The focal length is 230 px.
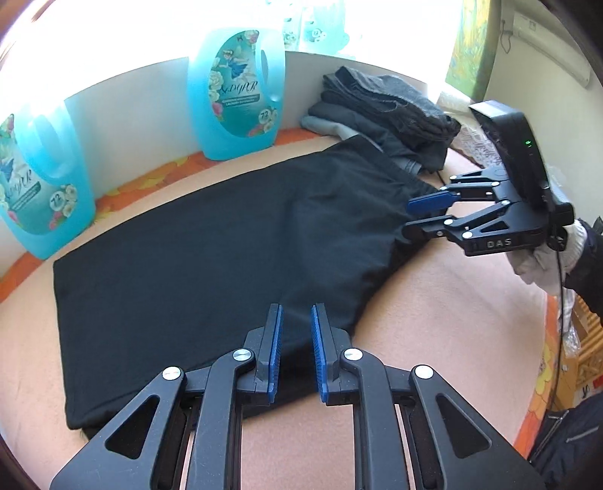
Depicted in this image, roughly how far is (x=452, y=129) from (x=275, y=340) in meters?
0.487

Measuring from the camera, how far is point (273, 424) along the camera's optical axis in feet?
0.392

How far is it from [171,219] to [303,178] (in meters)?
0.167

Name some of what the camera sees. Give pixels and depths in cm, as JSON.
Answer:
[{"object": "peach table", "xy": [445, 324], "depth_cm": 17.5}]

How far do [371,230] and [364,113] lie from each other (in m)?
0.276

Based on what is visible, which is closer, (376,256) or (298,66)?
(376,256)

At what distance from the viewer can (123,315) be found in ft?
0.498

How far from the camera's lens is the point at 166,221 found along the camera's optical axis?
0.228 metres

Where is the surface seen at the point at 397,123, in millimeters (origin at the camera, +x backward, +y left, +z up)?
(-325, -171, 215)

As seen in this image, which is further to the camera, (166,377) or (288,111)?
(288,111)

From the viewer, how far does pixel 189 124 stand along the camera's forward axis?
12.36 inches

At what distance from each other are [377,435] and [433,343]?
0.158m

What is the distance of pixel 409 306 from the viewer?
0.613 ft

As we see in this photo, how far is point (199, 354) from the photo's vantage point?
0.450 feet

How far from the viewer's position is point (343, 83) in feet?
1.220

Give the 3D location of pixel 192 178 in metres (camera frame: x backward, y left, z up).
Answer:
(-0.298, 0.150, 0.101)

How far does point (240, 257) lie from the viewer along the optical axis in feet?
0.656

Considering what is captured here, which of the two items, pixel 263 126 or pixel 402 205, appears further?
pixel 263 126
